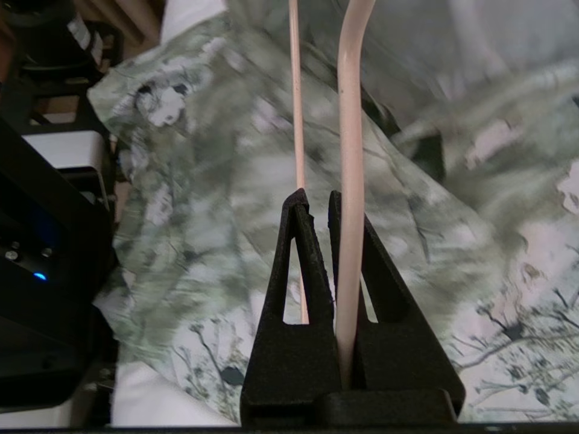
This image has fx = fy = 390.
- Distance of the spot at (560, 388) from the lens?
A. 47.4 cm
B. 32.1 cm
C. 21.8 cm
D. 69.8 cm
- C
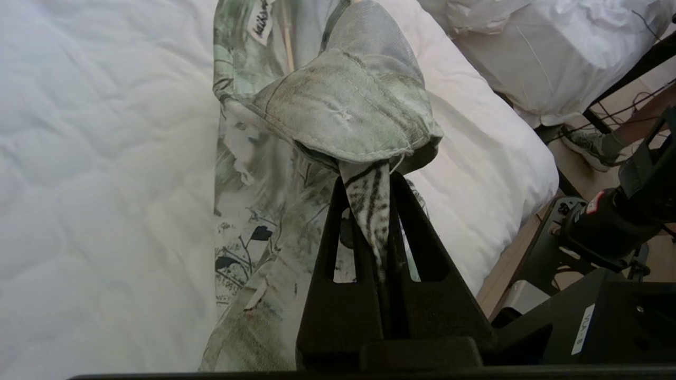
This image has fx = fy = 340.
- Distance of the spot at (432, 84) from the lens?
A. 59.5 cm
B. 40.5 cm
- A
